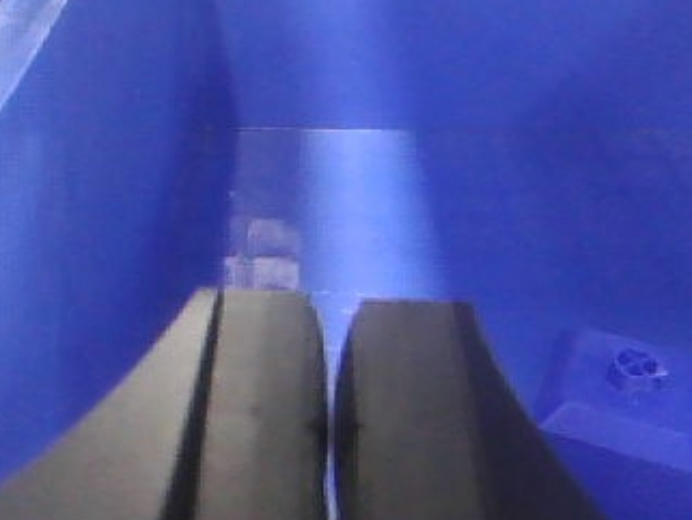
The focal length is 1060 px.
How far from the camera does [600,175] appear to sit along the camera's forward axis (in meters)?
0.545

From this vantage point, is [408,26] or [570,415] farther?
[408,26]

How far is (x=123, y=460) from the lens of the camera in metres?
0.085

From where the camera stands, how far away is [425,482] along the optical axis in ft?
0.285

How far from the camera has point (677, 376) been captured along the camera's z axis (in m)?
0.302

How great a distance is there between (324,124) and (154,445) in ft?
1.641

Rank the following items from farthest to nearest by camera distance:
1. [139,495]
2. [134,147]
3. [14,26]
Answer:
[134,147]
[14,26]
[139,495]

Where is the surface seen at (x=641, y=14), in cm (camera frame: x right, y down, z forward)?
(15.4, -12.8, 55.0)

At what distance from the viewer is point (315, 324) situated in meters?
0.119

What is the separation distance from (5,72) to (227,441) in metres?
0.175

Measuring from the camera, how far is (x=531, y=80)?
1.864 ft

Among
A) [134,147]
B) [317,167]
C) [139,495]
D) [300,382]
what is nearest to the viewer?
[139,495]

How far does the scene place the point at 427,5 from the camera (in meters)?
0.546

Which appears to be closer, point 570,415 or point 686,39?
point 570,415

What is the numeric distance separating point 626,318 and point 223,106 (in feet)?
0.790

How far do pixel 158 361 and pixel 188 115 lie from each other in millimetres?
405

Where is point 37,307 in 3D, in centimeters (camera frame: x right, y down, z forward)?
(-7.4, 1.1, 25.9)

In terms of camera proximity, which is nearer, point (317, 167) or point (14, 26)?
point (14, 26)

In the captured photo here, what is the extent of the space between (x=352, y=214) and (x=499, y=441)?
419mm

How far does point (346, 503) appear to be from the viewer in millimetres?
86

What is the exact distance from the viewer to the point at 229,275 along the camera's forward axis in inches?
18.33

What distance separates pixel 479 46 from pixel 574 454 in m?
0.307

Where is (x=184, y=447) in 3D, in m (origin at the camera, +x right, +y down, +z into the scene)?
(-0.013, 0.015, 0.088)
